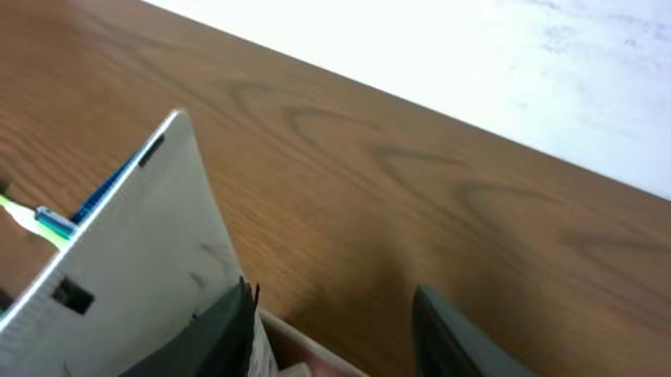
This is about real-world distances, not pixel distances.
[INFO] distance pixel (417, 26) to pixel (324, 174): 7.1 in.
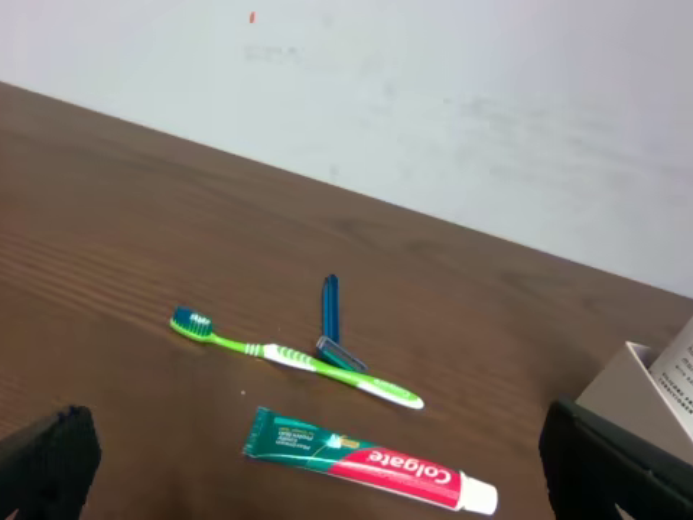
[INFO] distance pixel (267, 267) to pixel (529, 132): 13.8 in.
